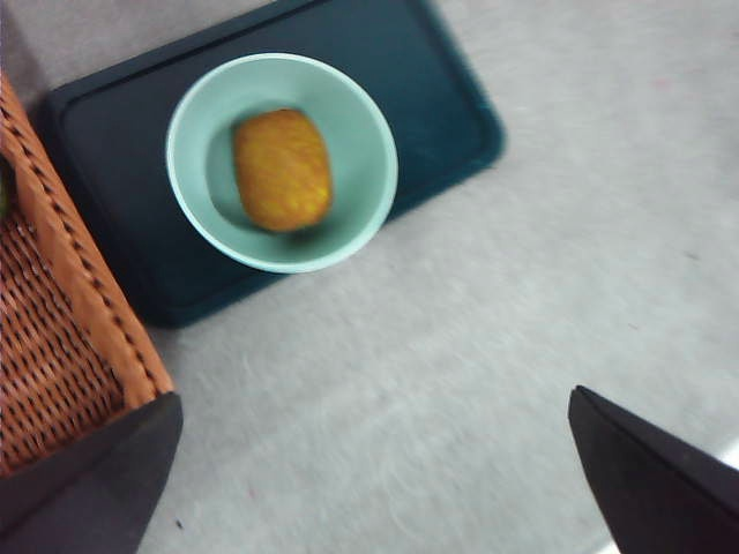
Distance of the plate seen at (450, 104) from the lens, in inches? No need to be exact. It's roughly 15 inches from the lens.
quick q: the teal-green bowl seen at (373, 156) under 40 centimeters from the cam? Yes.
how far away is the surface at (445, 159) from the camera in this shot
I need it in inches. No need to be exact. The depth is 14 inches.
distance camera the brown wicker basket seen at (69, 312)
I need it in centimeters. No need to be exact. 30 centimeters or so.
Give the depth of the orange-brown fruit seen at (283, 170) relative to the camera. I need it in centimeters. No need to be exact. 30 centimeters, roughly.
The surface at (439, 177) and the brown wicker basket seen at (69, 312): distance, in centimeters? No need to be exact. Roughly 24 centimeters in a straight line.
